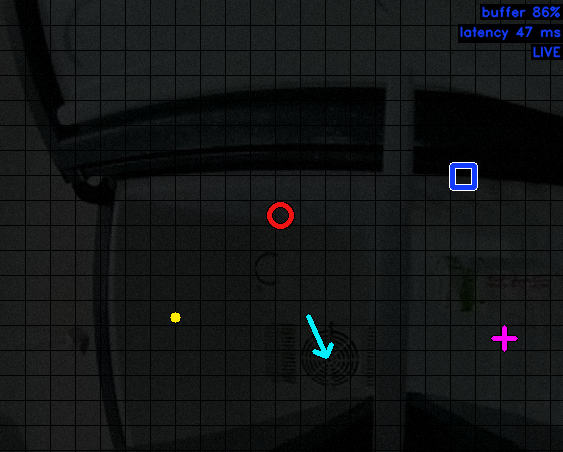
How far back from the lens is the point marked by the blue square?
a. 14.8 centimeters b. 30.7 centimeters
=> a
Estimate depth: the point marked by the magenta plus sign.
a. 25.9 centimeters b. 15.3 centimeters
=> a
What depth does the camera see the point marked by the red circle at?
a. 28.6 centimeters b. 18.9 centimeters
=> a
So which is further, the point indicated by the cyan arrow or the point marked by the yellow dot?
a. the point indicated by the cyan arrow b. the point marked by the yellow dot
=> a
